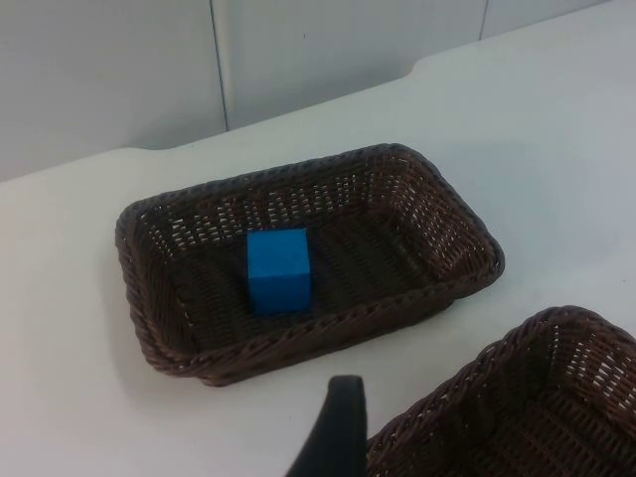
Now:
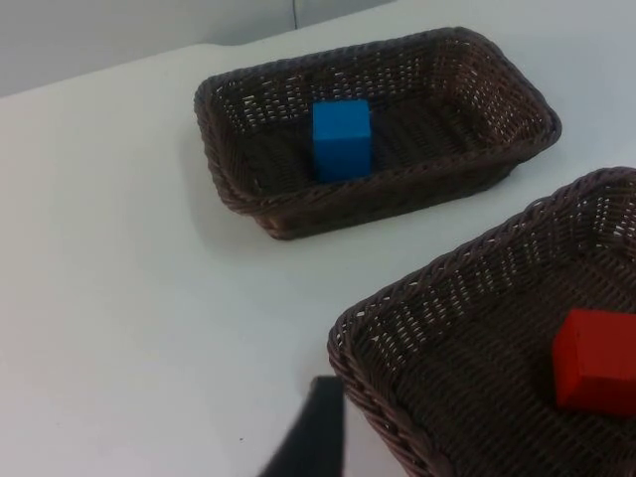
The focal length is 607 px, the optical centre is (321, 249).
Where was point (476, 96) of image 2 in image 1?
[415, 214]
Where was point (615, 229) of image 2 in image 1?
[566, 368]
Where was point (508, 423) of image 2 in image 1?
out of view
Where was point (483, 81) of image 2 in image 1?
[421, 200]
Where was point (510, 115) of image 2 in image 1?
[450, 239]
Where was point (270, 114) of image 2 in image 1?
[201, 237]
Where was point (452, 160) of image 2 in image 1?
[397, 300]
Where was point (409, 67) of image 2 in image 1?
[346, 183]
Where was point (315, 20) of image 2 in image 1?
[246, 119]
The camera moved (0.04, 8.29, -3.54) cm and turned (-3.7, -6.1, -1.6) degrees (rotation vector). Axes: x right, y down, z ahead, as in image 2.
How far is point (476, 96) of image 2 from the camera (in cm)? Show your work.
Match in image 1: (415, 214)
Lens distortion: small
Corrected for the turn = (415, 214) rotated by (3.7, 6.1, 1.6) degrees = (485, 177)
Disparity in y = 177 - 96 = 81 px
Pixels from centre = 177 - 249 = -72 px
Depth = (focal length * move down - pixels from centre * move ahead) / disparity = (607 * 8.29 - (-72) * (-3.54)) / 81 = (5032.03 - 254.88) / 81 = 4777.15 / 81 = 59.0 cm
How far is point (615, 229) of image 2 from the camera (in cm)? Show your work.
Match in image 1: (566, 368)
Lens distortion: small
Corrected for the turn = (566, 368) rotated by (3.7, 6.1, 1.6) degrees = (638, 341)
Disparity in y = 341 - 229 = 112 px
Pixels from centre = 341 - 249 = 92 px
Depth = (focal length * move down - pixels from centre * move ahead) / disparity = (607 * 8.29 - 92 * (-3.54)) / 112 = (5032.03 - (-325.68)) / 112 = 5357.71 / 112 = 47.8 cm
